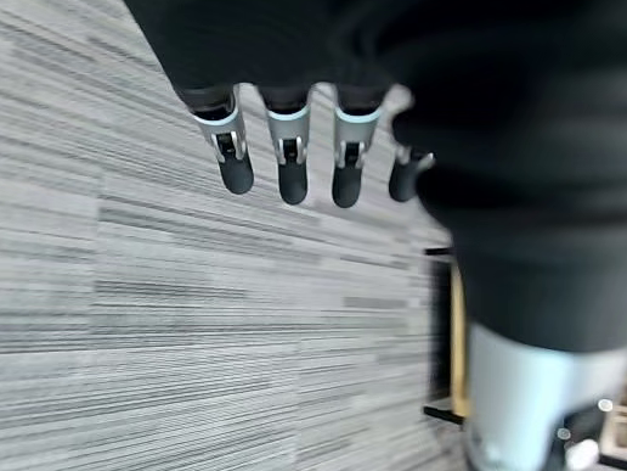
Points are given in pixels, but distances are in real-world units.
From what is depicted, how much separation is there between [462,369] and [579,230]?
1264mm

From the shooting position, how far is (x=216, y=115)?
0.131m

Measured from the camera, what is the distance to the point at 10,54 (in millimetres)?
571

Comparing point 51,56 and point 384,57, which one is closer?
point 384,57

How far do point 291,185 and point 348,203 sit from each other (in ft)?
0.090

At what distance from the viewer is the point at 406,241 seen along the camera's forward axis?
1176 mm

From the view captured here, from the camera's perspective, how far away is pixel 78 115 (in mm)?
621

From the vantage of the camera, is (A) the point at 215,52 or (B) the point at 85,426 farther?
(B) the point at 85,426

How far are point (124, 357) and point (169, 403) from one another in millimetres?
118

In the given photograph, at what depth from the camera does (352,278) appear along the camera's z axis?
39.41 inches

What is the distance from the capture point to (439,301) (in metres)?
1.283

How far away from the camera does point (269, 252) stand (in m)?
0.834

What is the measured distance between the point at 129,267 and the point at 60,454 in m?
0.288

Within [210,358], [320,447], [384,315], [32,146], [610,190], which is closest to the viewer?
[610,190]

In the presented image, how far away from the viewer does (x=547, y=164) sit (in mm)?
58

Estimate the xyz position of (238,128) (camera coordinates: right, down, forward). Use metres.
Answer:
(-0.027, -0.039, 0.148)

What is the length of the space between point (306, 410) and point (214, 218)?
488 millimetres

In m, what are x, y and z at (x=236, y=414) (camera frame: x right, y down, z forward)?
(-0.154, 0.360, 0.755)

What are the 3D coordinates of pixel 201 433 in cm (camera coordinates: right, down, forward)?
(-20.8, 37.1, 70.5)

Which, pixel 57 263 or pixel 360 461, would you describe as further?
pixel 360 461

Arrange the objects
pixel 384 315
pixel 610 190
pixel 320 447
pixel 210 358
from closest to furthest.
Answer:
1. pixel 610 190
2. pixel 210 358
3. pixel 320 447
4. pixel 384 315

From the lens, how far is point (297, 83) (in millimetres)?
89

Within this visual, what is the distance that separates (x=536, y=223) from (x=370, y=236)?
100.4cm
